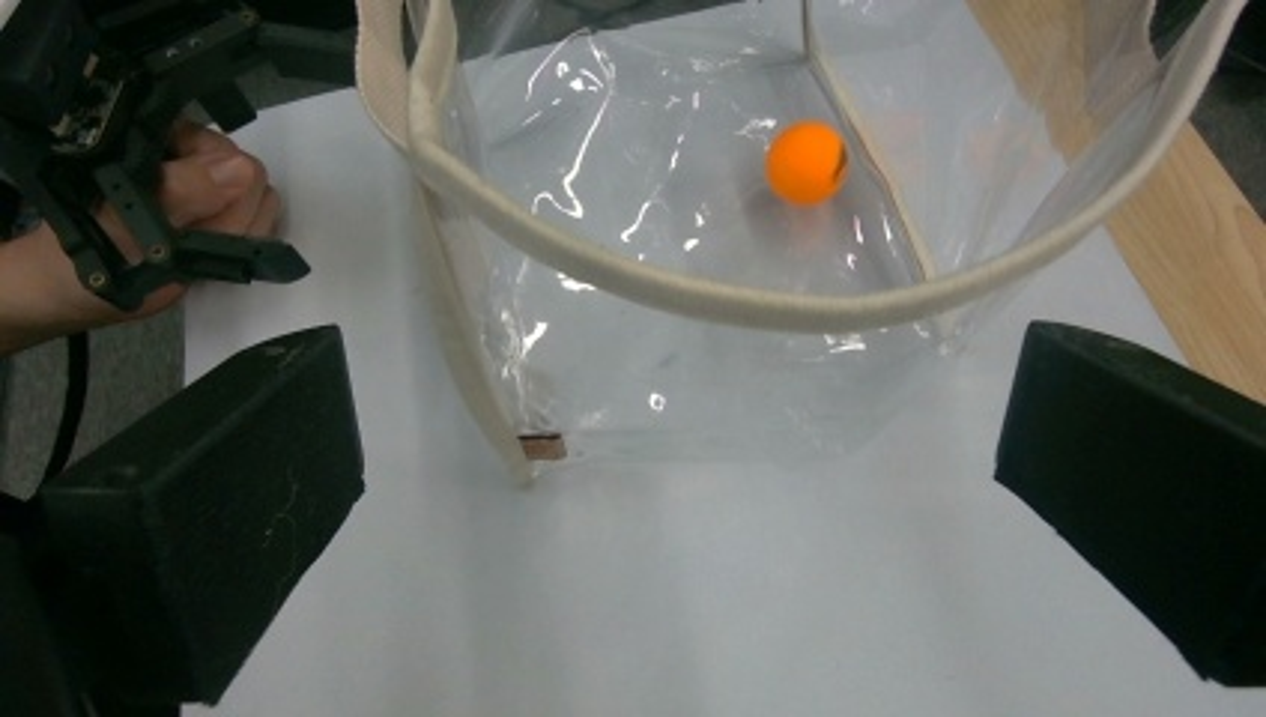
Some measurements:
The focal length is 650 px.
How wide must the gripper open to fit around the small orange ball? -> Looks like 42 mm.
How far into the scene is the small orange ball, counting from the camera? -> 338 mm or so.
